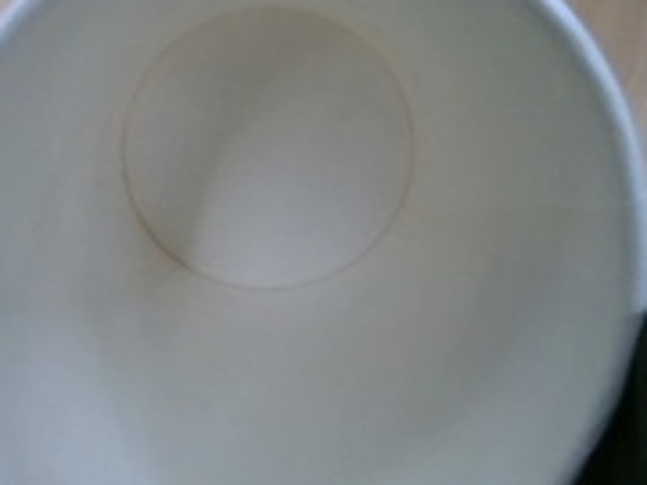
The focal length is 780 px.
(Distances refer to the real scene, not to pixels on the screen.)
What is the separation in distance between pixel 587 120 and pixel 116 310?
0.207 feet

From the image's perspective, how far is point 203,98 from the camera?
11.8 centimetres

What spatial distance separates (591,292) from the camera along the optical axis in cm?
9.1

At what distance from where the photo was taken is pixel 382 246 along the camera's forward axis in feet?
0.418

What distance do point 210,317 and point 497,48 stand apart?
0.192 feet

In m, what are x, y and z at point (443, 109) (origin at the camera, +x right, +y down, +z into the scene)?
(0.015, -0.017, 0.106)

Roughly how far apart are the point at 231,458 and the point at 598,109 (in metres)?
0.056

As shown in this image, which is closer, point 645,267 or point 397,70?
point 645,267

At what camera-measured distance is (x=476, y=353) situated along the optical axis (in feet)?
0.331

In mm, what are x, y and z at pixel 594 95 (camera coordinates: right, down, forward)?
(25, -14, 83)

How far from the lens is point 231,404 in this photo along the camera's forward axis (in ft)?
0.342

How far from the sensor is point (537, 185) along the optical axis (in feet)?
0.316

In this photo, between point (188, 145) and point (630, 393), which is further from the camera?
point (188, 145)

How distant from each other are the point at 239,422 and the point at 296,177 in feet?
0.134

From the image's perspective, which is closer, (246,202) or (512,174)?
(512,174)

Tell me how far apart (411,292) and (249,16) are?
0.045 metres

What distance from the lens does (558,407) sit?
0.297 feet

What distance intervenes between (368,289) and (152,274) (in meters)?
0.033

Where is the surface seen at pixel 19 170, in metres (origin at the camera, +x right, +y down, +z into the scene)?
(-0.035, -0.008, 0.086)

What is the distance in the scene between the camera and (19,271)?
3.52 inches

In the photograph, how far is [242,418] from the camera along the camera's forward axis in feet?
0.335
